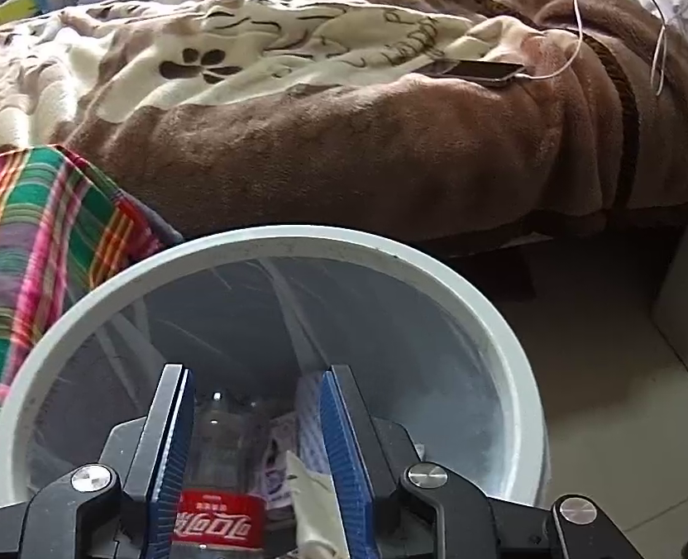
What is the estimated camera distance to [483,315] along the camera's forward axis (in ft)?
0.773

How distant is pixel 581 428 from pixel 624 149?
425 millimetres

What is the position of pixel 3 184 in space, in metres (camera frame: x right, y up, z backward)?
(-0.296, 0.083, -0.371)

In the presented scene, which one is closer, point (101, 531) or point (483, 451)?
point (101, 531)

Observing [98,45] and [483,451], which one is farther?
[98,45]

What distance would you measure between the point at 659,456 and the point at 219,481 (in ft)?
2.416

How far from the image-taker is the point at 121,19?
1046 millimetres

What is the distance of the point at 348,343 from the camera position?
31.5 centimetres

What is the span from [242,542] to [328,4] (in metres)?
0.794

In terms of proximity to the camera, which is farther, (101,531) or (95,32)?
(95,32)

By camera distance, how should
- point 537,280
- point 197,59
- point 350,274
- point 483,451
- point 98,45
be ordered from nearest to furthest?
point 483,451 → point 350,274 → point 197,59 → point 98,45 → point 537,280

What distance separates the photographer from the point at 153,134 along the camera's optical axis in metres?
0.562

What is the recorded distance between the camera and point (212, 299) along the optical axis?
0.300m

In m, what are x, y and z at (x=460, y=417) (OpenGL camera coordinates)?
(0.060, -0.068, -0.246)

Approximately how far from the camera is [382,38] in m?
0.754

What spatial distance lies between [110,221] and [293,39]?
45.3cm

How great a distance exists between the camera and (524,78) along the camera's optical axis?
0.590 metres

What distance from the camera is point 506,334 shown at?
22.6cm

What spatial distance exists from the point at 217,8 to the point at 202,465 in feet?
2.486

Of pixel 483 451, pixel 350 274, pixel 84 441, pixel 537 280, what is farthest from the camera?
pixel 537 280

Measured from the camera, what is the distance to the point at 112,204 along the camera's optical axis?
484 mm

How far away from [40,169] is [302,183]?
0.269 metres

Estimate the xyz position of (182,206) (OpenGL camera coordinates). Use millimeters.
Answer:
(-173, 79, -527)
